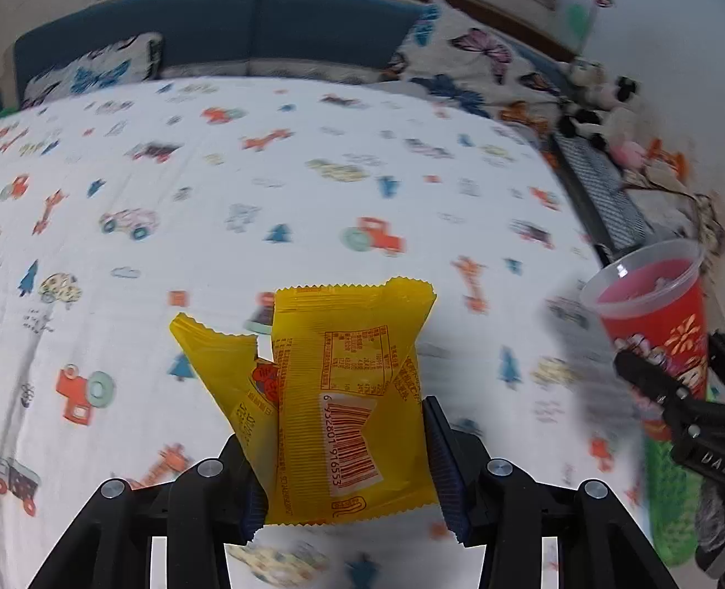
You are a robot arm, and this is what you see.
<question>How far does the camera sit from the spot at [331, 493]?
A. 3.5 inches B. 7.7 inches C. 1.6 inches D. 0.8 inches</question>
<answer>A. 3.5 inches</answer>
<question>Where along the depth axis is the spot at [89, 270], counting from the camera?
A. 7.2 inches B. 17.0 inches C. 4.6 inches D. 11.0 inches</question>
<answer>A. 7.2 inches</answer>
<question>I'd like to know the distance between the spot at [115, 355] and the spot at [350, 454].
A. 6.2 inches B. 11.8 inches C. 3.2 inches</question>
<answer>A. 6.2 inches</answer>
